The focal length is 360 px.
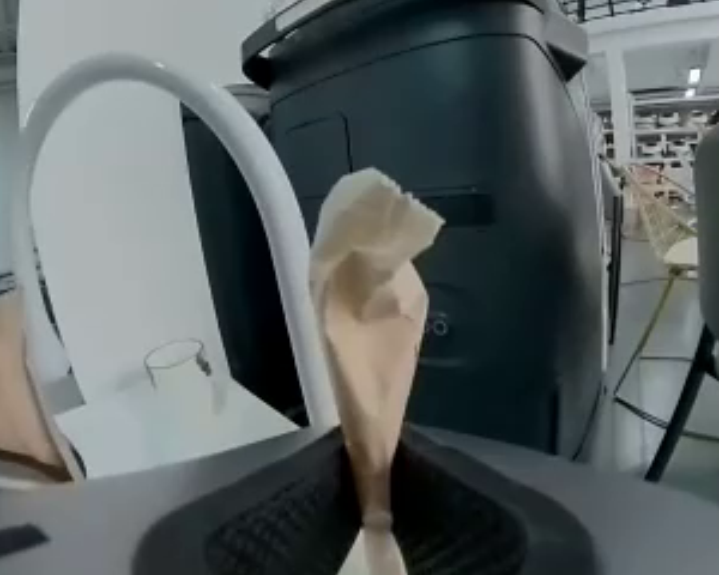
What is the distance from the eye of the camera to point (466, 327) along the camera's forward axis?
1.550ft

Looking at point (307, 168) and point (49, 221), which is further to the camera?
point (307, 168)

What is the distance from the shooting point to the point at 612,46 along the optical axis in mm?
3595

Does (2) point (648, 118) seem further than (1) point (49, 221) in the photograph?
Yes

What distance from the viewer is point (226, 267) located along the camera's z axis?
0.90 m

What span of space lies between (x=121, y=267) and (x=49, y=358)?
0.33 metres

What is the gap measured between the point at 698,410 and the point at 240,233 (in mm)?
1443

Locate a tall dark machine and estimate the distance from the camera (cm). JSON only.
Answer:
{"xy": [446, 180], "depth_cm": 42.6}

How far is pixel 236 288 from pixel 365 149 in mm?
582

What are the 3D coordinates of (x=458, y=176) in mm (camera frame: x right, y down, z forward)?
(121, -134, 416)

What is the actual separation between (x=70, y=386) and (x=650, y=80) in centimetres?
618.8

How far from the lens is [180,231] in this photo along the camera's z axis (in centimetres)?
53.8

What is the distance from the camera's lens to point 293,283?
0.14 m

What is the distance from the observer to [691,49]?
3.03 meters

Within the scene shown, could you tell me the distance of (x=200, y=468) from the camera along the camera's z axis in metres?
0.07

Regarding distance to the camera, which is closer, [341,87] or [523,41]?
[523,41]

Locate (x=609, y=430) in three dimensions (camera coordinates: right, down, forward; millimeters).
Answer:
(734, 442, 922)

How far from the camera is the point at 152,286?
20.47 inches
